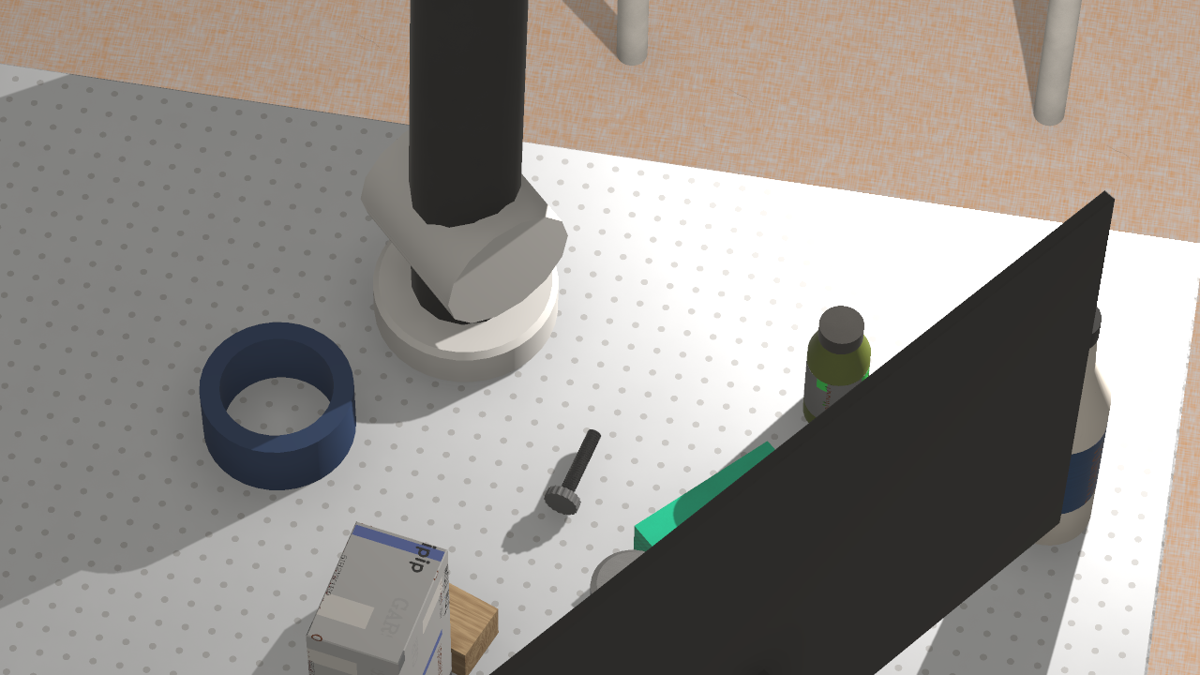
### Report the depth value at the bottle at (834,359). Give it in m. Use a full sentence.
Relative to the camera, the bottle at (834,359) sits at a depth of 3.26 metres.

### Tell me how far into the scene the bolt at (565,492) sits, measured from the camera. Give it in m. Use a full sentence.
The estimated depth of the bolt at (565,492) from the camera is 3.28 metres.

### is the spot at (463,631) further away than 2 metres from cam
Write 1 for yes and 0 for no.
1

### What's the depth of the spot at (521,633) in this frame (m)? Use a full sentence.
The range from the camera to the spot at (521,633) is 3.24 metres.

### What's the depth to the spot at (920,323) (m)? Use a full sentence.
The spot at (920,323) has a depth from the camera of 3.38 metres.

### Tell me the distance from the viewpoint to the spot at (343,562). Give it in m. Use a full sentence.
Seen from the camera, the spot at (343,562) lies at a depth of 3.06 metres.

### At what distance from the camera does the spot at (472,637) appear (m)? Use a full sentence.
The camera's distance to the spot at (472,637) comes out to 3.21 metres.

